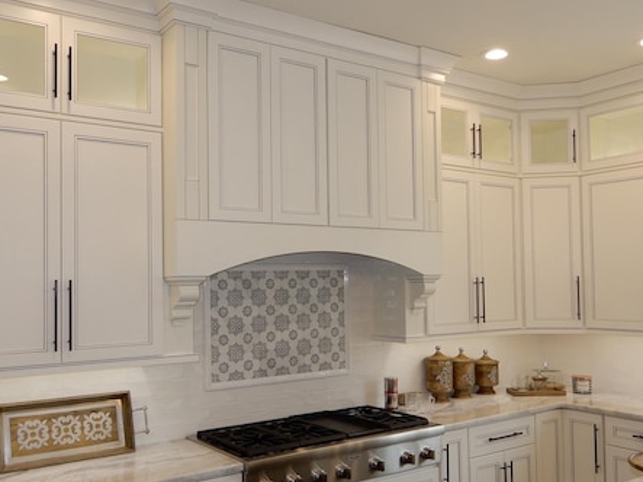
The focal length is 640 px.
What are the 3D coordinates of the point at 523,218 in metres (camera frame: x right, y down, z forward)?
(1.31, -0.14, 4.14)

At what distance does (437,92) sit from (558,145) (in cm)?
112

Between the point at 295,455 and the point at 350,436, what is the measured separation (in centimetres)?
33

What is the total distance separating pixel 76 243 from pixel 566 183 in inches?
119

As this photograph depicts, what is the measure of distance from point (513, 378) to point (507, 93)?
1.93 metres

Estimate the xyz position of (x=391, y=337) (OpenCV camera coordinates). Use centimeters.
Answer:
(40, 55, 362)

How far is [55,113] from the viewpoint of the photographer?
8.16 ft

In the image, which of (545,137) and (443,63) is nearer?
(443,63)

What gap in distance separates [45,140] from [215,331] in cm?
119

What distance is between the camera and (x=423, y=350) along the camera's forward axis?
3.95m

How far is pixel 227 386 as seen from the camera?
3116 millimetres

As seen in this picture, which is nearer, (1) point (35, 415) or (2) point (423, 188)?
(1) point (35, 415)

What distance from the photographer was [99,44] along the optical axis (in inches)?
104

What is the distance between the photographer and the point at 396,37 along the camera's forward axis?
130 inches

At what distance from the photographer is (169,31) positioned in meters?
2.73

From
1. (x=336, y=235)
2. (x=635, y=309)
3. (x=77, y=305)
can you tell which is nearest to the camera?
(x=77, y=305)

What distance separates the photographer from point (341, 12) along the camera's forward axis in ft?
9.83

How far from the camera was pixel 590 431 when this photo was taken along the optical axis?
3664 millimetres

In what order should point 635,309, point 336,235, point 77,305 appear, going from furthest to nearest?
1. point 635,309
2. point 336,235
3. point 77,305

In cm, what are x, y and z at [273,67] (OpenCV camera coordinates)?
(-22, -80, 297)

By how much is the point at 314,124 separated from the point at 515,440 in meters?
2.10

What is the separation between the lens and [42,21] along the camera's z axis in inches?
98.8
